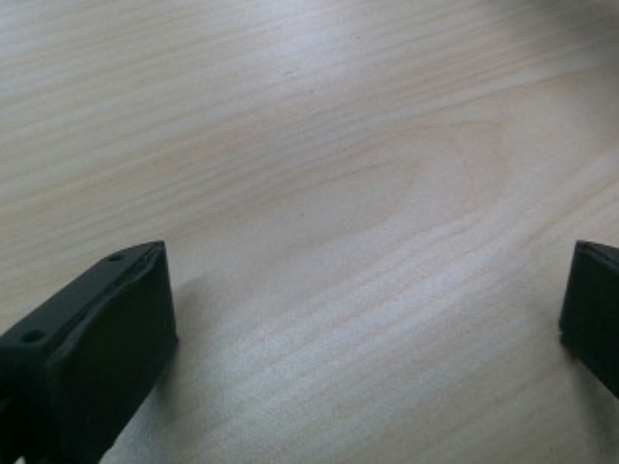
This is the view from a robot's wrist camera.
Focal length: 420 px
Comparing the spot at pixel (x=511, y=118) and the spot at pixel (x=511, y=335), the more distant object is the spot at pixel (x=511, y=118).
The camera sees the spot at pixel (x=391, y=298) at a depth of 10.4 cm.
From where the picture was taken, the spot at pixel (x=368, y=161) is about 12.3 cm away.
